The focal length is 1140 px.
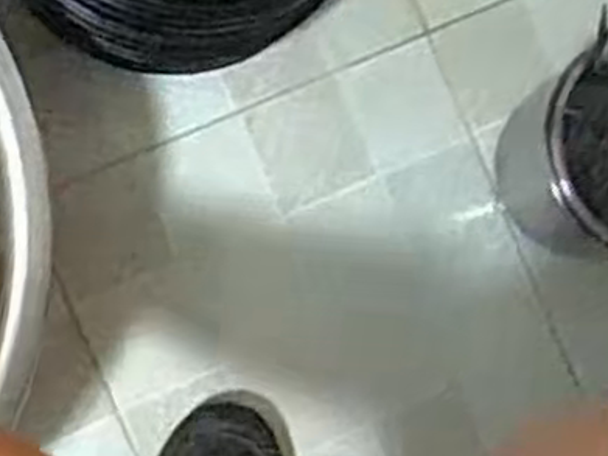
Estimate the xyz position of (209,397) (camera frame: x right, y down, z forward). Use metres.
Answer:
(-0.062, 0.110, 0.732)

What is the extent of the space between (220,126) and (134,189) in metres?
0.071

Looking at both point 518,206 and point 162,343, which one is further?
point 518,206

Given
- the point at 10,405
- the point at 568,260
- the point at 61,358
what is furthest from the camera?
the point at 568,260

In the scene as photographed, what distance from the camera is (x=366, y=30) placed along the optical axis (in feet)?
2.656

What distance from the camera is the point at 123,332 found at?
729 millimetres

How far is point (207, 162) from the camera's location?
29.67 inches

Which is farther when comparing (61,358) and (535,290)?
(535,290)

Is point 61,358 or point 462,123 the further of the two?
point 462,123

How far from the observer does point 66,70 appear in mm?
717

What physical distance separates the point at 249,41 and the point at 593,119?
0.220 meters

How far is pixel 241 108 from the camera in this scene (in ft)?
2.519

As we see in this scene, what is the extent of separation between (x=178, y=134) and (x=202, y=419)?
186 millimetres

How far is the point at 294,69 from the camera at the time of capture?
2.586ft

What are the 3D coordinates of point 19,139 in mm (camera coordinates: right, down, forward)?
(-147, -46, 579)

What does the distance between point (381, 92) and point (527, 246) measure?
5.72 inches

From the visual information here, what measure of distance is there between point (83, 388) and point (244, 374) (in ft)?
0.350

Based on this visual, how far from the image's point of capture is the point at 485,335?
831 mm

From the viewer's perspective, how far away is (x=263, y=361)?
0.747 m

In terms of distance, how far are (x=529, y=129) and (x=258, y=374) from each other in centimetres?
25.1

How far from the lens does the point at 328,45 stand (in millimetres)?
800

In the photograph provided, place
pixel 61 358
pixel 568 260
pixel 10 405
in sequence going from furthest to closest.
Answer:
pixel 568 260
pixel 61 358
pixel 10 405

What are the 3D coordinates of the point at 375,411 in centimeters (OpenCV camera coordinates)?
(4.5, 12.0, 75.0)
